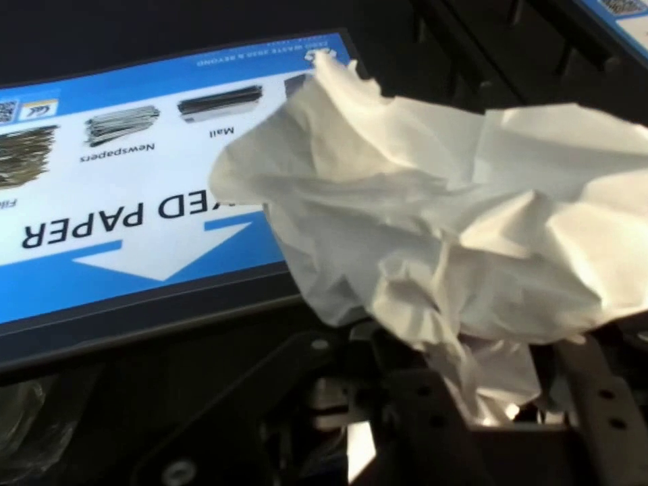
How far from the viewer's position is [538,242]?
102 millimetres

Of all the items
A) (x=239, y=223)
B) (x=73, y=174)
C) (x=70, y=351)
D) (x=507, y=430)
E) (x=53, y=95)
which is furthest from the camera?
(x=53, y=95)

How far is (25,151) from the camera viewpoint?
1.094 ft

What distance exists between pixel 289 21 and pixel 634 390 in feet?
1.274

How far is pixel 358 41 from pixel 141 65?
0.554ft

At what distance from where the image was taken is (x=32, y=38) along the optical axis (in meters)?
0.430

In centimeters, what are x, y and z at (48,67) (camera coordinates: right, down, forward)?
(-21.5, -13.8, 39.8)

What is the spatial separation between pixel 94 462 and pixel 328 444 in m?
0.403

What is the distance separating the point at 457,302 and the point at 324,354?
3.3 centimetres

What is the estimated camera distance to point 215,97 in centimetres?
35.3

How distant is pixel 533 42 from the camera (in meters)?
0.365

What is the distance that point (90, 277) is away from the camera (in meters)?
0.263

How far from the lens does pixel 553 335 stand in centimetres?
10.8

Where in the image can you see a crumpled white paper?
(484,223)

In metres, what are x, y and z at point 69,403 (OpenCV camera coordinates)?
(-0.200, 0.127, 0.398)

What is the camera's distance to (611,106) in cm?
31.2

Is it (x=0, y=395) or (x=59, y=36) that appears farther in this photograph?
(x=59, y=36)

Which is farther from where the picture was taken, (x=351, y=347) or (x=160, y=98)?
(x=160, y=98)
